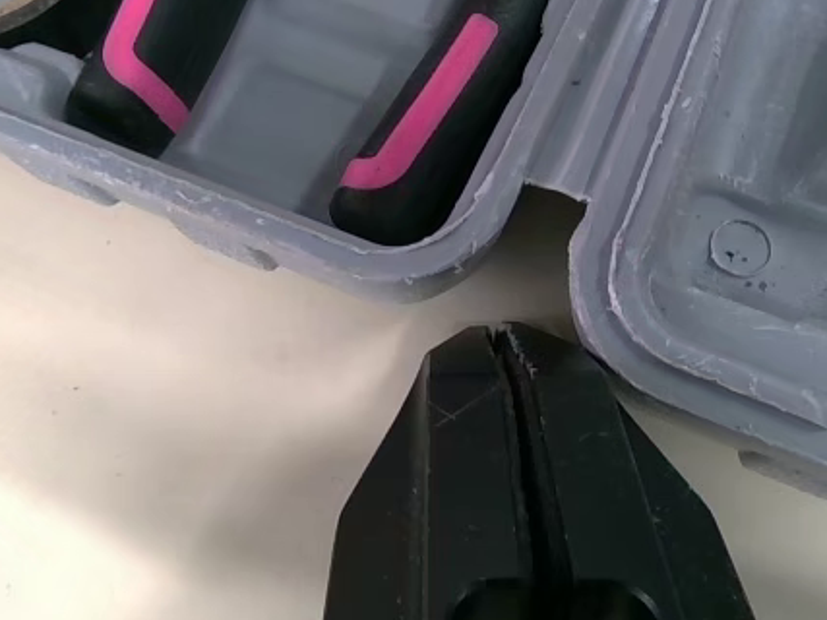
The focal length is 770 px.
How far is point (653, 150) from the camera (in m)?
0.08
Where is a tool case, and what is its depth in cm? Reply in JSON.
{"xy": [783, 93], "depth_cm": 10.3}
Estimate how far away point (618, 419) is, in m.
0.08
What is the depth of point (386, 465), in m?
0.07
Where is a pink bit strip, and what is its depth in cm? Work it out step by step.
Location: (378, 171)
Endpoints: (361, 189), (495, 24)
Span in pixels = sqrt((495 - 361)**2 + (189 - 24)**2) = 213 px
True span ~ 2.6 cm
Distance = focal length * true span / span in pixels = 770 * 2.6 / 213 = 9.4 cm
